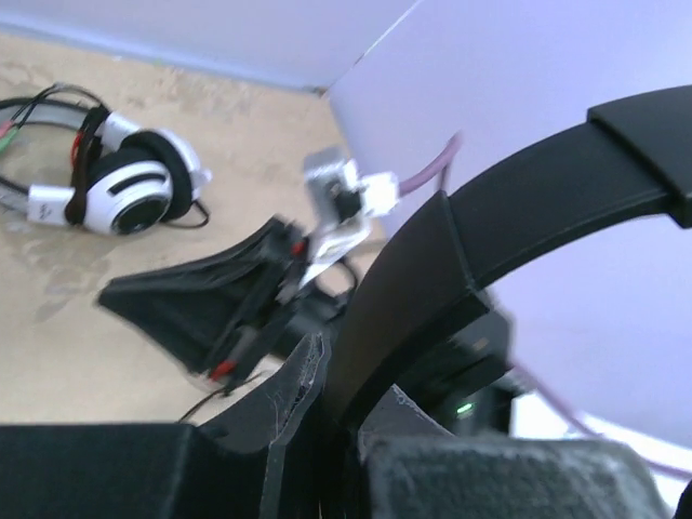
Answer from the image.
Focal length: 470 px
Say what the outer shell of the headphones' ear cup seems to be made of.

It seems to be made of plastic.

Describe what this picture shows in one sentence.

White-and-black headphones lie on a worn beige surface beside a black device with a silver clamp-like part and a purplish cable, with pale lavender walls behind and dark gripper parts in the foreground.

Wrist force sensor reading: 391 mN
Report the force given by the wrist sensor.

The wrist sensor reads 391 mN.

How much more depth does the white-and-black headset at pixel column 114, row 184 have than pixel column 197, row 361?

6.2 in

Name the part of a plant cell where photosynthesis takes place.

The chloroplast

